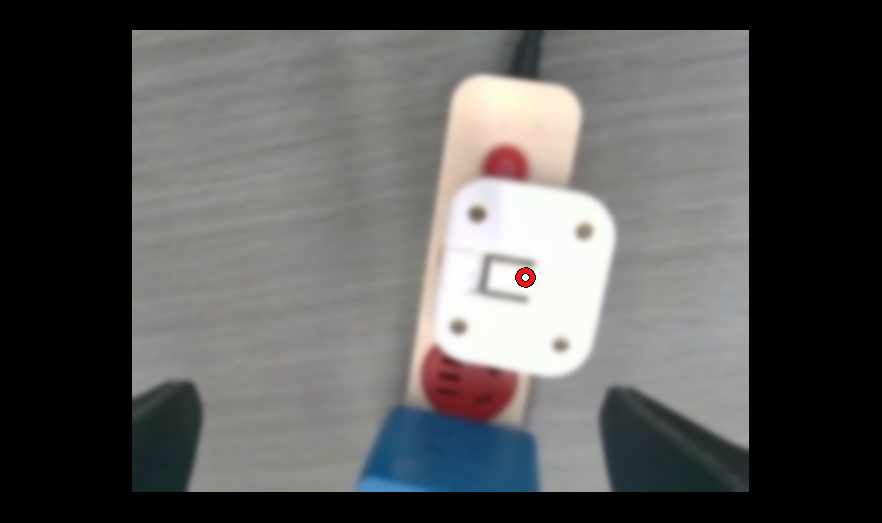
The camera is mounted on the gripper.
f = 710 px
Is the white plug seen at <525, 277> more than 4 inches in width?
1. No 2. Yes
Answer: 1
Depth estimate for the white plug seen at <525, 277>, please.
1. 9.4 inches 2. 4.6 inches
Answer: 1
